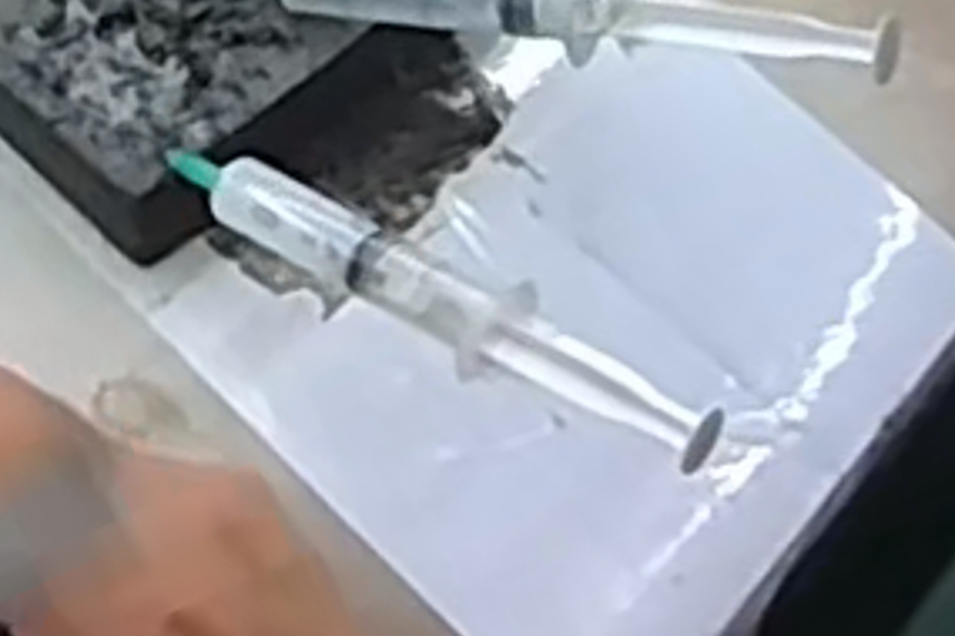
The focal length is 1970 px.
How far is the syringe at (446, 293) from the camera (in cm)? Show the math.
Opposite edges: (166, 161), (722, 437)
Physical size ~ 13.8 cm
Size in pixels = sqrt((722 - 166)**2 + (437 - 161)**2) = 621 px
Depth = focal length * physical size / size in pixels = 1970 * 13.8 / 621 = 43.8 cm
